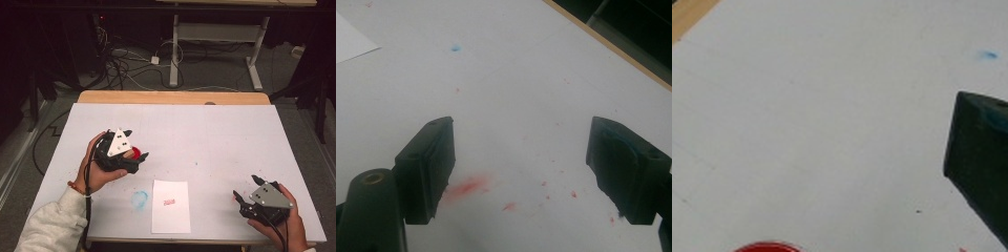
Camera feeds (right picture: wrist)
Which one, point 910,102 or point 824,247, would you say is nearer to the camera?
point 824,247

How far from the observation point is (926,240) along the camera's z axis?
0.683 feet

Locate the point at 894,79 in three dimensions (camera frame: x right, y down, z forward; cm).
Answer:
(3.7, -3.2, 28.1)

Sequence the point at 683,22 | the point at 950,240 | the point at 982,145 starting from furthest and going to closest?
the point at 683,22 > the point at 950,240 > the point at 982,145

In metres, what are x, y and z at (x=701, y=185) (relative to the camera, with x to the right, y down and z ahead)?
(-0.096, 0.041, 0.258)

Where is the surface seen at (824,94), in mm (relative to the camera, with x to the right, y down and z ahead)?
(-12, -23, 287)

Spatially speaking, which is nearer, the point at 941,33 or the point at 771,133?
the point at 771,133

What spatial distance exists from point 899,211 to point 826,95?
10.4 centimetres

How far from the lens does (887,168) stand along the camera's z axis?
23.8cm

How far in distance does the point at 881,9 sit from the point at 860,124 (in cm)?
11.9

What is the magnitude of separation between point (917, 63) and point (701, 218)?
0.18 meters

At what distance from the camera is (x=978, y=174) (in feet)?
0.32

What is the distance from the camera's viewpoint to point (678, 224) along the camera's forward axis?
0.24m

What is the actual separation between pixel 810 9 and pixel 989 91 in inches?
6.87

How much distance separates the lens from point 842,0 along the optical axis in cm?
35.1

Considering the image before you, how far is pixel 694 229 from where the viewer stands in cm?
23.7

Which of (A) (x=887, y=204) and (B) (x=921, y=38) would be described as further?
(B) (x=921, y=38)

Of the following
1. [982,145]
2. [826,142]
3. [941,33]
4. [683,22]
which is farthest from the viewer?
[683,22]

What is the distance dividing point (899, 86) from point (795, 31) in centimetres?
11.5

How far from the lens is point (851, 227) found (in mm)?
219

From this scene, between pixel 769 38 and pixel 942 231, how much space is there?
220 millimetres

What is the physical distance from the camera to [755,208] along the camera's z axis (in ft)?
0.78

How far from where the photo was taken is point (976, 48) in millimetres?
283
